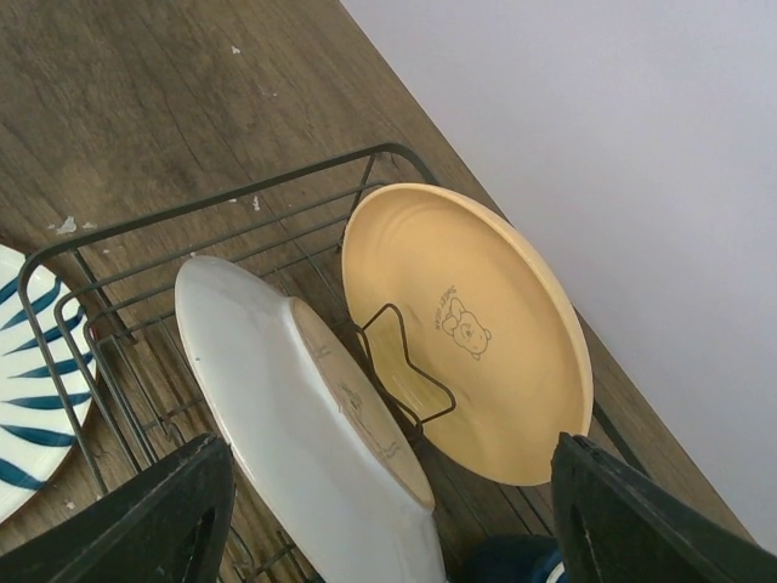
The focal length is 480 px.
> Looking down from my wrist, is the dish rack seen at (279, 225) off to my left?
yep
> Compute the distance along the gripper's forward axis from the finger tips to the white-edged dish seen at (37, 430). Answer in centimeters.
14 centimeters from the fingertips.
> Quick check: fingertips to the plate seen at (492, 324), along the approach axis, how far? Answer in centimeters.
It's 17 centimeters.
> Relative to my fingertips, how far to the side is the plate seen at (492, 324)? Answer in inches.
Around 2 inches to the right.
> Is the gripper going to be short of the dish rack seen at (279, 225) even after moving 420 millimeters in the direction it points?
nope
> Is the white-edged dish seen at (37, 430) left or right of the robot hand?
I'd say left.
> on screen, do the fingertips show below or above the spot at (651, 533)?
In the 2D image, the fingertips are above the spot at (651, 533).
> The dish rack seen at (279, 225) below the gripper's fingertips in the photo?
Nope.
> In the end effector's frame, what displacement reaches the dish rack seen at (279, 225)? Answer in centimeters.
Measured from the fingertips in gripper coordinates, the dish rack seen at (279, 225) lies 10 centimeters to the left, 5 centimeters down and 32 centimeters forward.
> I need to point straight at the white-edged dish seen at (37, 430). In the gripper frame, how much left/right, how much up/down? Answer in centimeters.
Go 21 centimeters to the left and 12 centimeters down.
